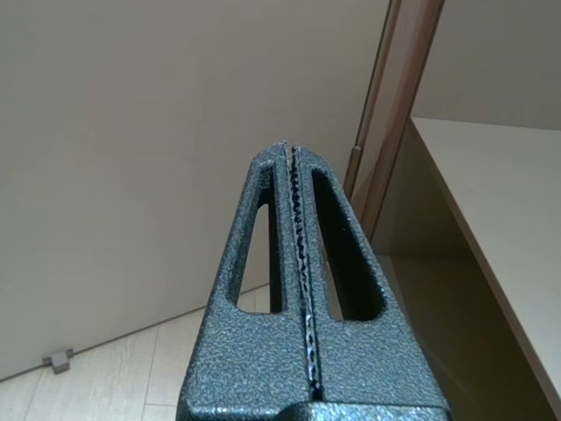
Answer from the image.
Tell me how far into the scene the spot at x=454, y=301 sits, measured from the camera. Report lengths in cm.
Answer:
102.3 centimetres
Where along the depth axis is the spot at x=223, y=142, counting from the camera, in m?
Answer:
0.820 metres
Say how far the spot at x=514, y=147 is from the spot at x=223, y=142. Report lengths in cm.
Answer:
47.6 centimetres
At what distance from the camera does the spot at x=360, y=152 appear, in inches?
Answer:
39.3 inches
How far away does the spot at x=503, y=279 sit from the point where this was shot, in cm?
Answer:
57.1 centimetres
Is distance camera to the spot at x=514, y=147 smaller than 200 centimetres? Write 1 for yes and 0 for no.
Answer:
1
